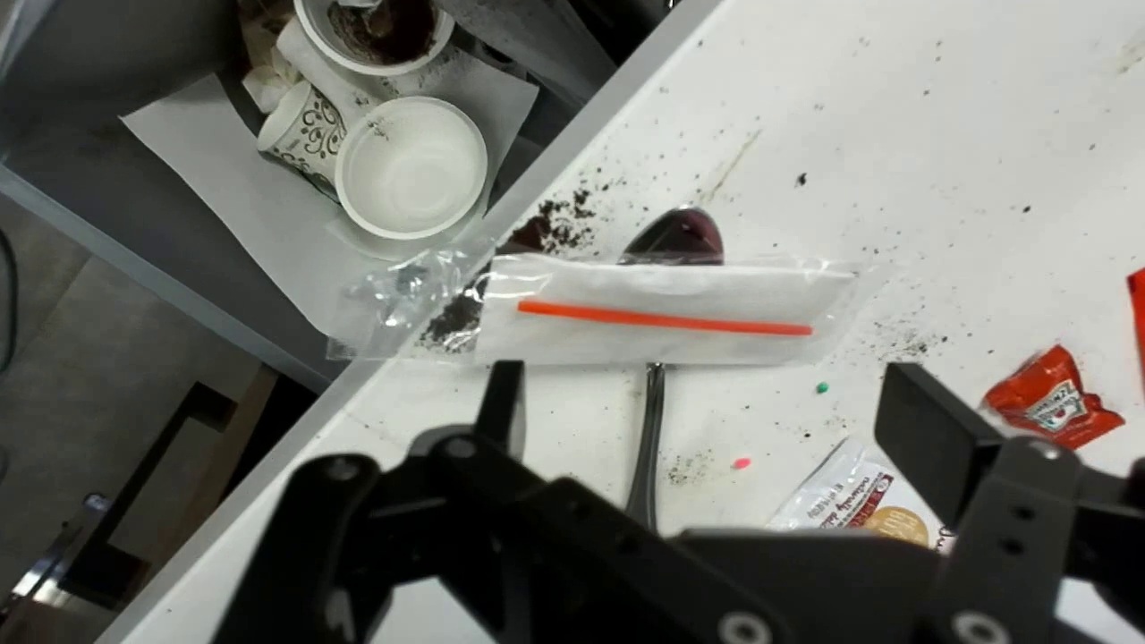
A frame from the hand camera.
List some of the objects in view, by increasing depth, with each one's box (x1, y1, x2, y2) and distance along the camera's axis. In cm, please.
- metal spoon: [619, 206, 724, 531], 21.1 cm
- clear plastic packet: [339, 254, 891, 365], 21.1 cm
- orange plastic straw: [517, 300, 813, 336], 21.7 cm
- red ketchup packet: [985, 345, 1124, 449], 28.7 cm
- clear plastic packet: [767, 437, 954, 554], 30.6 cm
- white paper sheet: [123, 56, 537, 335], 65.7 cm
- patterned paper cup: [257, 81, 346, 185], 67.2 cm
- white bowl: [335, 97, 488, 240], 68.7 cm

